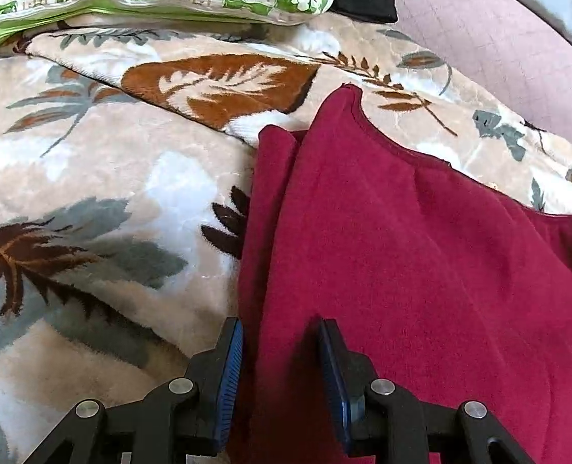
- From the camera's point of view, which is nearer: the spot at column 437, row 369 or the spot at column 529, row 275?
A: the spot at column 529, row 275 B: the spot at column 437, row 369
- B
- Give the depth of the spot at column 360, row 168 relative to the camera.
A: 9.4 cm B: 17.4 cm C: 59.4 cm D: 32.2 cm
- B
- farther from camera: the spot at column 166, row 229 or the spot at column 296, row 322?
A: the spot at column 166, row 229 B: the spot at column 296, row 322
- A
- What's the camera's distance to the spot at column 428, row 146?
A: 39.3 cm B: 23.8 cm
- B
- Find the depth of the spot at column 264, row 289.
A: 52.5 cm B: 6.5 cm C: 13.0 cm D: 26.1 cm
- C
